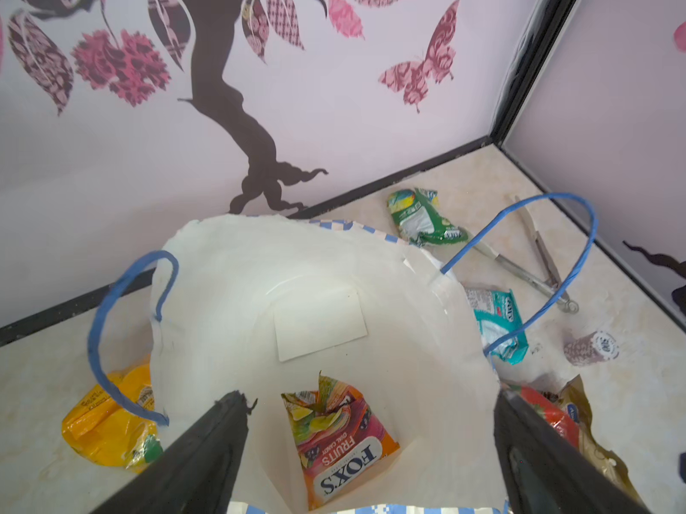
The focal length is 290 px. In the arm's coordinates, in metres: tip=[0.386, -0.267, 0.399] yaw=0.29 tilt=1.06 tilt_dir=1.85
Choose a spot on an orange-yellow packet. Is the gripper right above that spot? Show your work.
Orange-yellow packet: at (109, 436)
Spot straight below the gripper: (358, 441)
Error right in the picture ≈ -0.266 m
Error up in the picture ≈ 0.001 m
Picture right, in the arm's axes = (cos(yaw), sin(yaw)) = (cos(0.29), sin(0.29)) = (0.958, 0.286)
Picture up, in the arm's axes = (-sin(yaw), cos(yaw)) = (-0.286, 0.958)
Move = error right * picture right + error up * picture up = -0.266 * (0.958, 0.286) + 0.001 * (-0.286, 0.958) = (-0.255, -0.075) m
Target = tip + move = (0.386, -0.267) + (-0.255, -0.075) = (0.131, -0.342) m
Distance to move = sqrt((-0.255)^2 + (-0.075)^2) = 0.266 m
Lined up (within 0.02 m)? 0.266 >= 0.02, so no
